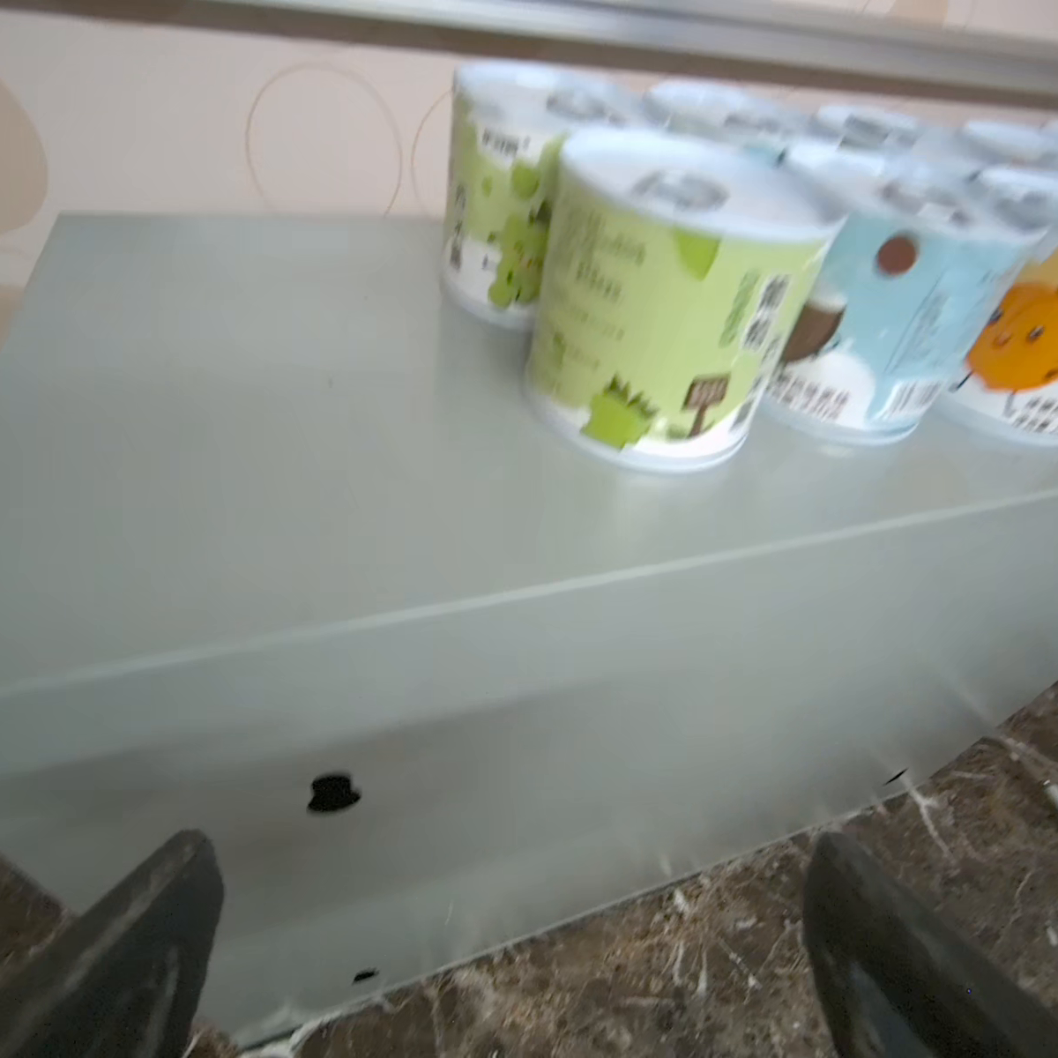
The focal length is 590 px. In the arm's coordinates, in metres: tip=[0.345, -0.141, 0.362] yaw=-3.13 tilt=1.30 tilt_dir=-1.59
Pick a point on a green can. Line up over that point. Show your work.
Green can: at (690, 236)
Where the gripper would land: (505, 870)
Offset right in the image ≈ 0.034 m
Offset up in the image ≈ 0.103 m
Image right, in the arm's axes = (cos(yaw), sin(yaw)) = (cos(-3.13), sin(-3.13)) = (-1.000, -0.012)
Image up, in the arm's axes = (-sin(yaw), cos(yaw)) = (0.012, -1.000)
Move = offset right × image right + offset up × image up = 0.034 × (-1.000, -0.012) + 0.103 × (0.012, -1.000) = (-0.033, -0.103) m
New position = tip + move = (0.345, -0.141) + (-0.033, -0.103) = (0.312, -0.244) m
Distance to move = √((-0.033)² + (-0.103)²) = 0.108 m
Lined up before moving (within 0.02 m)? 0.108 ≥ 0.02, so no
